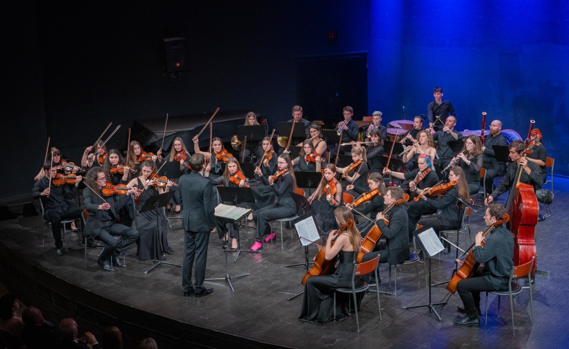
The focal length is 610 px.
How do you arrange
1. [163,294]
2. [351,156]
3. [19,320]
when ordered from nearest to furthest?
1. [19,320]
2. [163,294]
3. [351,156]

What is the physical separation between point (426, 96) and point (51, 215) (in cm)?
871

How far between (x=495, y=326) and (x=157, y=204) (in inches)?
156

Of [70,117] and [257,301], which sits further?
[70,117]

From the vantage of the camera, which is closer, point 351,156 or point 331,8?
point 351,156

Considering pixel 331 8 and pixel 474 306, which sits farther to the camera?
pixel 331 8

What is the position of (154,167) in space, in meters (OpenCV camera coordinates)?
(-1.74, -0.10, 8.14)

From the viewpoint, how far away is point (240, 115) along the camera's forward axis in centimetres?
1246

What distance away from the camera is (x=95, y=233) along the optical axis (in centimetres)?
755

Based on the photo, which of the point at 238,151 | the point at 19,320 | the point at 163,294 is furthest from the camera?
the point at 238,151

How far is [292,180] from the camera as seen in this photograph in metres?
8.41

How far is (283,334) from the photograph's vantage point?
588 centimetres

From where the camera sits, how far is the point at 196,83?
12.5 m

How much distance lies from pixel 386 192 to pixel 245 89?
23.2 feet

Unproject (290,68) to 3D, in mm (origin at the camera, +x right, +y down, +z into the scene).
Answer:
(144, -2405, 13805)

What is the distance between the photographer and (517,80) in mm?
11898

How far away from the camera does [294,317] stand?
20.5 ft

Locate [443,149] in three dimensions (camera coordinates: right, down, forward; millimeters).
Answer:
(2672, -421, 10180)

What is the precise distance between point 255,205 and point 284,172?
81cm

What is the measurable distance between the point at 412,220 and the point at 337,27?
744 centimetres

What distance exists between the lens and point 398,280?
23.3ft

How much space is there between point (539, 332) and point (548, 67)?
23.3 feet

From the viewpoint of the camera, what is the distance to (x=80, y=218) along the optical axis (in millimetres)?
8469
